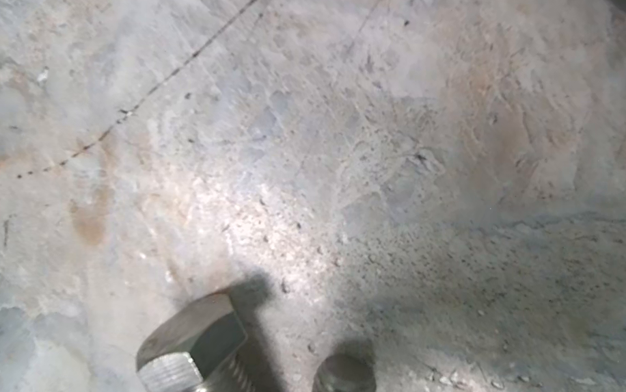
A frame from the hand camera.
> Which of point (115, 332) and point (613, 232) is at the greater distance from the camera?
Point (115, 332)
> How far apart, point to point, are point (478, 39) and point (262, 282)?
7.8cm
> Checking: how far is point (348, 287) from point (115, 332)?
6.9cm
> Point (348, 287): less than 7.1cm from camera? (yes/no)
No
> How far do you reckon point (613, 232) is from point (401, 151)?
5.2cm
